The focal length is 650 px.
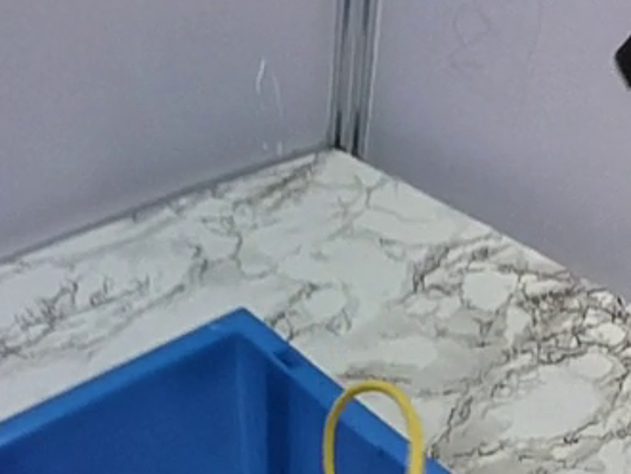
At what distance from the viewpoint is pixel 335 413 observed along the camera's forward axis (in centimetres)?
21.4

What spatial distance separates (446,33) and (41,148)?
38.1 centimetres

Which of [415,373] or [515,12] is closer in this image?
[415,373]

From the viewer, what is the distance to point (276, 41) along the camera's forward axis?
61.6 cm

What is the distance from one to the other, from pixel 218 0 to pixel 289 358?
0.412 meters

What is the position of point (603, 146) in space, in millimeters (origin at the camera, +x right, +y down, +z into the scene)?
(238, -78, 497)

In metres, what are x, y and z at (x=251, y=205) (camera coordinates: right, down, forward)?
(-0.056, -0.028, 0.568)

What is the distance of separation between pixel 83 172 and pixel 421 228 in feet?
0.975

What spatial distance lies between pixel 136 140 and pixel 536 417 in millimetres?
405

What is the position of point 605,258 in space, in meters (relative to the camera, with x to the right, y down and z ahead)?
(0.252, 0.017, 0.524)

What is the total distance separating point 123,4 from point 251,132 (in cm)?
19.7

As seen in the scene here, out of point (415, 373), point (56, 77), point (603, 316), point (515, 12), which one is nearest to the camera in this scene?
point (415, 373)

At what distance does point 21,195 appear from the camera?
0.507 m

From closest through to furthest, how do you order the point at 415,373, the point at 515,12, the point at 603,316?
the point at 415,373, the point at 603,316, the point at 515,12

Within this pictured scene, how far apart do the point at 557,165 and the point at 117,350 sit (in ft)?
1.283

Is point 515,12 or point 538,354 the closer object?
point 538,354

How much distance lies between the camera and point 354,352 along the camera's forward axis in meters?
0.407

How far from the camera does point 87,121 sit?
52.0cm

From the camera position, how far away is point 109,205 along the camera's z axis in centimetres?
57.0

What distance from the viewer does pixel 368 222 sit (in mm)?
551

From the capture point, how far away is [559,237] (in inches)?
21.88

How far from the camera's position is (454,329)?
0.431 meters

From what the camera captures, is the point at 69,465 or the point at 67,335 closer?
the point at 69,465
